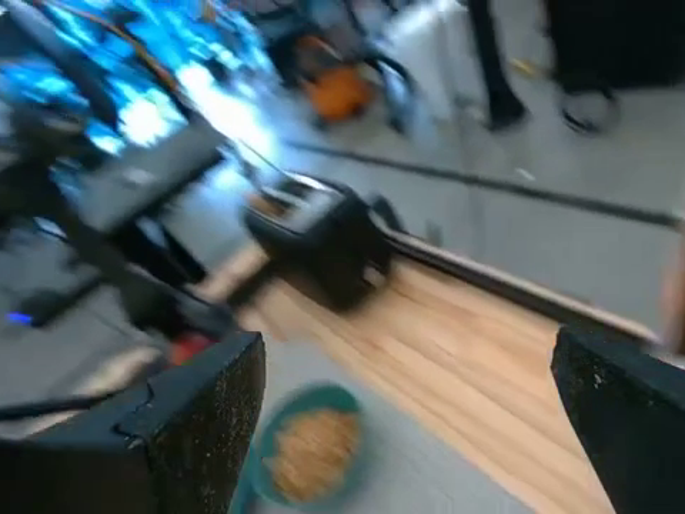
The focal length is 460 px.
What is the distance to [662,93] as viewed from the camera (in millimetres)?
2129

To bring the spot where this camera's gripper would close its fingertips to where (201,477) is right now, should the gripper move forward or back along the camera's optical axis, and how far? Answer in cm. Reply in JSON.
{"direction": "back", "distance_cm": 3.2}

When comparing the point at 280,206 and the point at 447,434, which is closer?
the point at 447,434

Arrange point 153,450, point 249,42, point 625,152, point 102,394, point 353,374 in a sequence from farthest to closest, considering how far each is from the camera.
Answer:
1. point 249,42
2. point 625,152
3. point 102,394
4. point 353,374
5. point 153,450

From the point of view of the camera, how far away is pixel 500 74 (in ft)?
7.766

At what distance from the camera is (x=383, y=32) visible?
135.22 inches

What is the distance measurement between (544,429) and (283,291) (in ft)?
1.897

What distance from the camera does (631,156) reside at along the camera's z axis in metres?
1.908

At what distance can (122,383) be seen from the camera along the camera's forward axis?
89.5cm

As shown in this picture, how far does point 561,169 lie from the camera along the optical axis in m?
2.070

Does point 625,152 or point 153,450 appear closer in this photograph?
point 153,450

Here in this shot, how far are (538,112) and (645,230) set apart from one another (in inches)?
47.18

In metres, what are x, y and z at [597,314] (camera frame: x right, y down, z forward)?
(0.311, 0.070, 0.549)

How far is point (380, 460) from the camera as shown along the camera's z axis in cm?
55.7

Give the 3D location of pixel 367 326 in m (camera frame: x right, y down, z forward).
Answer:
(0.041, 0.111, 0.746)

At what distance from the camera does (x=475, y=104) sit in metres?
2.948

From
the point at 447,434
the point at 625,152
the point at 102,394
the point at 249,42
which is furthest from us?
the point at 249,42

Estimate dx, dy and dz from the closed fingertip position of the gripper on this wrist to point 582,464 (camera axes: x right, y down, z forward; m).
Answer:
(0.222, 0.187, 0.337)

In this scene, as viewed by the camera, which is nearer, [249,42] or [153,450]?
[153,450]

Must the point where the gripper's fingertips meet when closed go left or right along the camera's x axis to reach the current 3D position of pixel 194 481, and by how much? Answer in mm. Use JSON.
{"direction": "left", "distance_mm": 40}

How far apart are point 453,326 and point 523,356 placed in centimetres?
11.7

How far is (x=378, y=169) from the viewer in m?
2.959

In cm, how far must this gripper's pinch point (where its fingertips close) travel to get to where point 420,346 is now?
57.1

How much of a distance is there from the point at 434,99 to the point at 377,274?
9.206ft

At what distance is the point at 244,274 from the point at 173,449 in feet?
3.071

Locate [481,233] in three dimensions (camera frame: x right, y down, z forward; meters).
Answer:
(0.612, -0.103, 2.014)

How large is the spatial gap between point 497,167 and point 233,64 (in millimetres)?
2666
